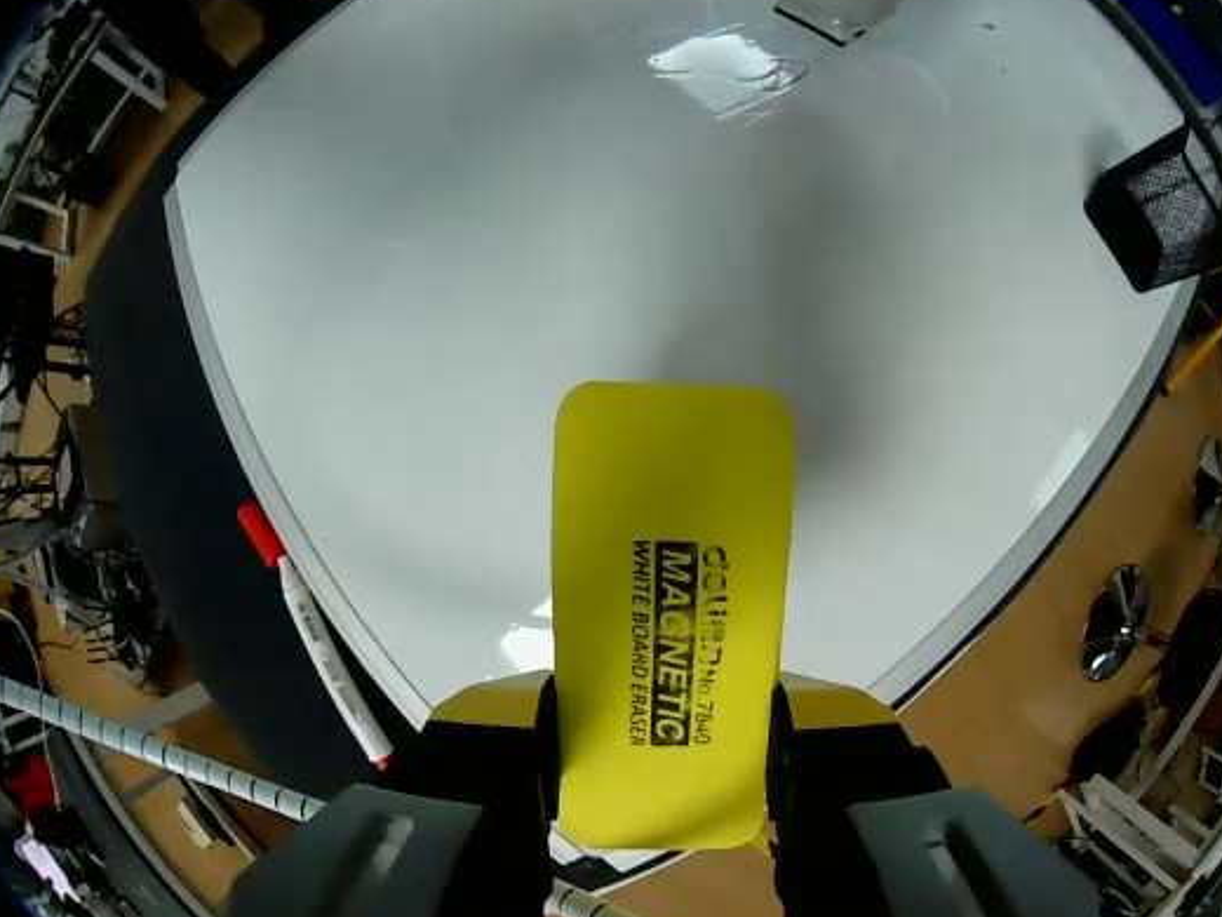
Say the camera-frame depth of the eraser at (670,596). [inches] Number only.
3.6

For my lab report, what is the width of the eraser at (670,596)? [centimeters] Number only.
4.4

